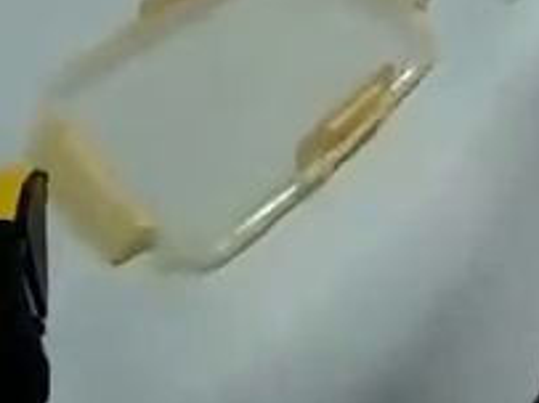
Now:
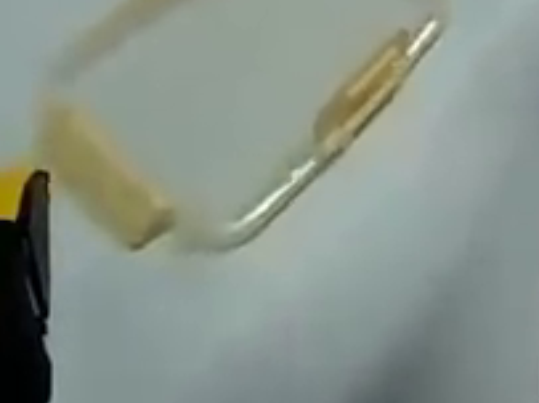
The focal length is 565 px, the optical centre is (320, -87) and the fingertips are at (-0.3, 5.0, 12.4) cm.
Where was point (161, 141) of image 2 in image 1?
[149, 163]
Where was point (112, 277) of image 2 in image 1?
[96, 291]
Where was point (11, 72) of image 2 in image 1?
[11, 87]
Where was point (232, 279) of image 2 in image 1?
[213, 299]
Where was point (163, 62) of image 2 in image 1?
[156, 87]
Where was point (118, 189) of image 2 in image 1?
[105, 207]
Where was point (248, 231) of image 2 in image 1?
[228, 254]
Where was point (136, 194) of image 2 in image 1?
[122, 213]
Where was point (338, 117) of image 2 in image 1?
[320, 149]
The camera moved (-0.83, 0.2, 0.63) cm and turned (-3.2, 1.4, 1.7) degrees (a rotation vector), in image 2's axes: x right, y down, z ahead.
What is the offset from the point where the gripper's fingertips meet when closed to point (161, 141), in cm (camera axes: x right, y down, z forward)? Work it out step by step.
Match in image 1: (149, 163)
Lens distortion: too large to triangulate
Estimated depth ≈ 19.7 cm
Right of the camera ≈ -6.1 cm
Down from the camera ≈ 8.7 cm
From the fingertips = (right, down, depth) - fingertips = (-6.1, 8.7, 19.7) - (-0.3, 5.0, 12.4) = (-5.8, 3.7, 7.3) cm
Between the fingers? no
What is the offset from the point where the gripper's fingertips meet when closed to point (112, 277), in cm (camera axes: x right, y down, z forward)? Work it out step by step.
Match in image 1: (96, 291)
Lens distortion: too large to triangulate
Estimated depth ≈ 15.2 cm
Right of the camera ≈ -7.0 cm
Down from the camera ≈ 12.3 cm
From the fingertips = (right, down, depth) - fingertips = (-7.0, 12.3, 15.2) - (-0.3, 5.0, 12.4) = (-6.7, 7.3, 2.8) cm
Between the fingers? no
